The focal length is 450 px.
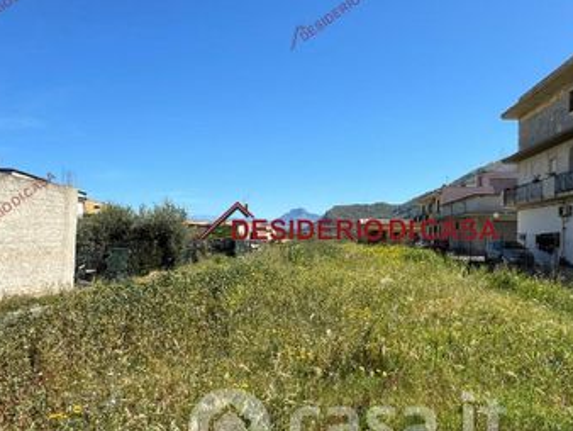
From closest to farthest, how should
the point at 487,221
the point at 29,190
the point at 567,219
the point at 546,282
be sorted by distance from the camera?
the point at 546,282 → the point at 29,190 → the point at 567,219 → the point at 487,221

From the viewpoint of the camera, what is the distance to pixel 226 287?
25.1 ft

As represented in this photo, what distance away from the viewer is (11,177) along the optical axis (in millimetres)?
15725

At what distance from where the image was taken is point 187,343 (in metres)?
4.78

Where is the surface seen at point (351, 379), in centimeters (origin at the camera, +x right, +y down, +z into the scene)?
(59, 143, 390)

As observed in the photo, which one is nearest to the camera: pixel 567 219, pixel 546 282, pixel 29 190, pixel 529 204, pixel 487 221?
pixel 546 282

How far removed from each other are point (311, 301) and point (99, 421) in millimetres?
3938

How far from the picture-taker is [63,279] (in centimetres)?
1787

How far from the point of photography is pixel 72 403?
3224 mm

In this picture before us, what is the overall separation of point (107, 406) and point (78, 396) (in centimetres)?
47

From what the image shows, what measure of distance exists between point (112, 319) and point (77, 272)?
16.7m

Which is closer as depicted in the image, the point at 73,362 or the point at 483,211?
the point at 73,362

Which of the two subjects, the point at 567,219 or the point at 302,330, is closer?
the point at 302,330

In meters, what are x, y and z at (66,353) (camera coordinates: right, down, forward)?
(-1.91, 1.24, 4.36)

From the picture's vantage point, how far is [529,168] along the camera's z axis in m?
26.5

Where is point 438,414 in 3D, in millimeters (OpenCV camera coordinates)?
(1146, 1487, 3245)

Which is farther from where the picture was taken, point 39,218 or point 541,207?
point 541,207

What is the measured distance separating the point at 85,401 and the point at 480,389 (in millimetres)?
3031

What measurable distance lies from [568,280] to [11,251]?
53.4ft

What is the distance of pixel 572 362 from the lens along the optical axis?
4.18 m

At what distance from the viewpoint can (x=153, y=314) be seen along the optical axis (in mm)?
5789

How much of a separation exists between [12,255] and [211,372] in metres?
14.1

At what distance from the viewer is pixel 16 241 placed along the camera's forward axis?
15816 mm
